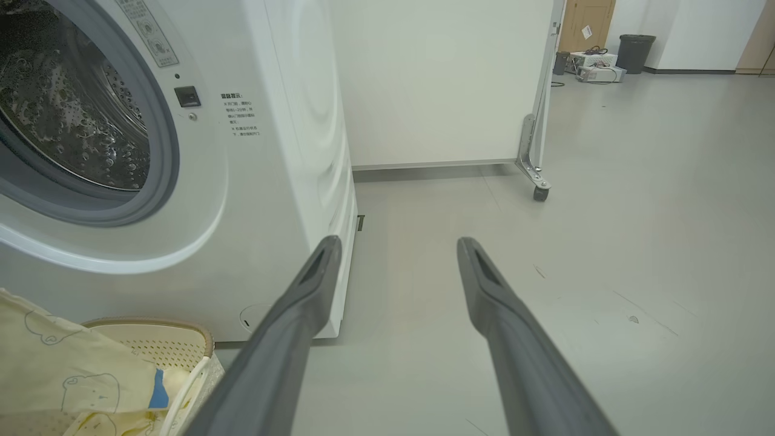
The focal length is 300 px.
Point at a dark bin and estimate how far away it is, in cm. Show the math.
Position in the image: (633, 51)
Edges: (617, 51), (647, 55)
Size in the image = sqrt((647 - 617)^2 + (55 - 51)^2) = 30 px
Physical size: about 24.6 cm
Depth = focal length * physical size / size in the image = 300 * 24.6 / 30 = 246.0 cm
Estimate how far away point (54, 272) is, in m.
0.43
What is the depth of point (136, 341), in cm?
47.6
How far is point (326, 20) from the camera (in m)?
0.56
